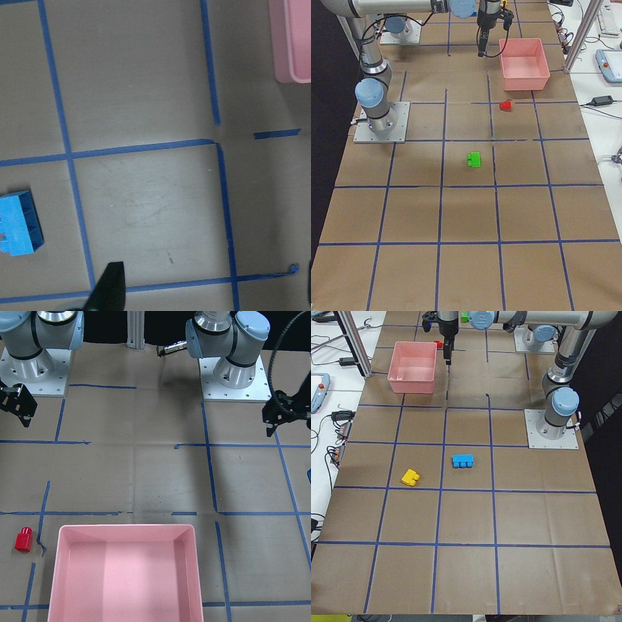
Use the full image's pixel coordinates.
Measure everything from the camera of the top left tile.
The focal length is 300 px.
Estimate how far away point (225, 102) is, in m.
0.467
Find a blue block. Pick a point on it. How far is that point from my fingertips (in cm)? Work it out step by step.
Where the fingertips would meet: pixel (218, 264), depth ≈ 16.0 cm
Blue block: pixel (15, 223), depth ≈ 46.4 cm
Ahead = object depth - fingertip depth = 46.4 - 16.0 = 30.4 cm
Right of the fingertips ≈ -28.9 cm
Down from the fingertips ≈ 4.7 cm
Distance = √(ahead² + right² + down²) = √(30.4² + (-28.9)² + 4.7²) = 42.2 cm
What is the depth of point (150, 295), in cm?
51.6
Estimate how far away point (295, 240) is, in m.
0.504
